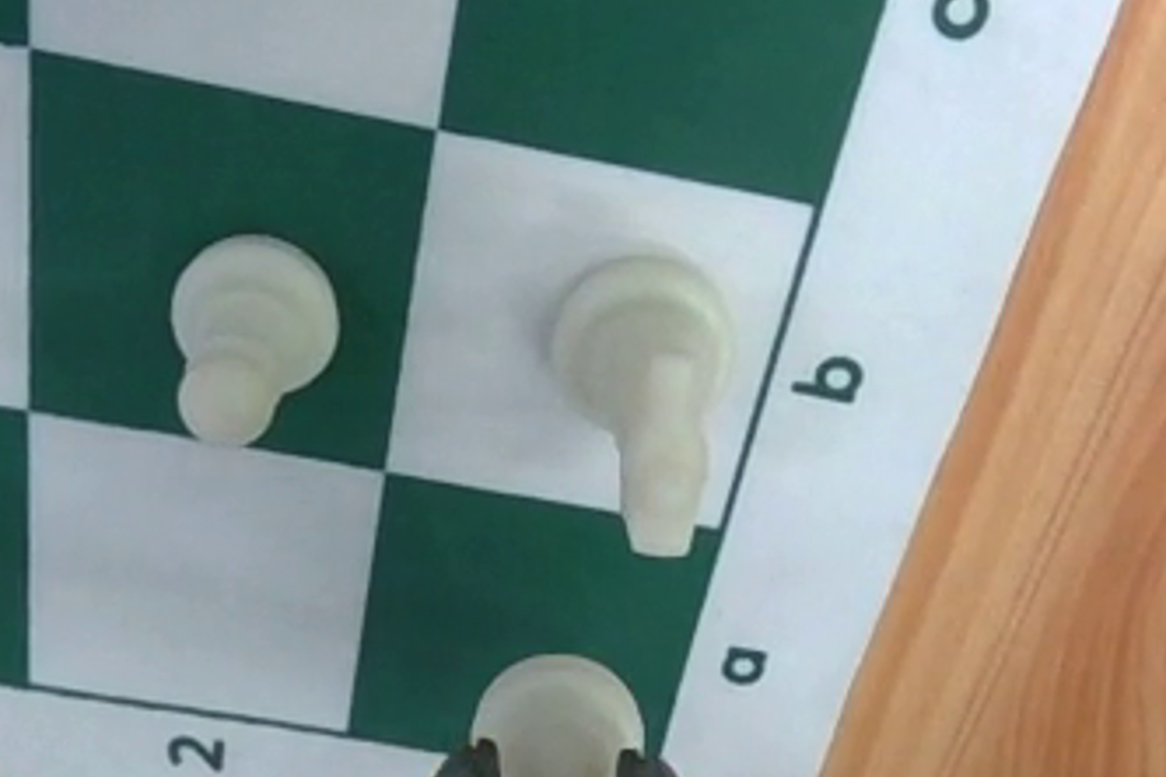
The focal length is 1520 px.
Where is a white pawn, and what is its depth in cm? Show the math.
Pixel: (257, 323)
Edges: (255, 236), (255, 435)
Apparent span = 435 - 236 = 199 px
Physical span ≈ 1.9 cm
Distance from the camera = focal length * physical span / apparent span = 1520 * 1.9 / 199 = 14.5 cm
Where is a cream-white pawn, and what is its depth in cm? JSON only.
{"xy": [554, 708], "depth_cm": 15.6}
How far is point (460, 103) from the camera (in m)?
0.139
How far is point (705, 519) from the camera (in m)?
0.166
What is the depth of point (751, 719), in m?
0.182
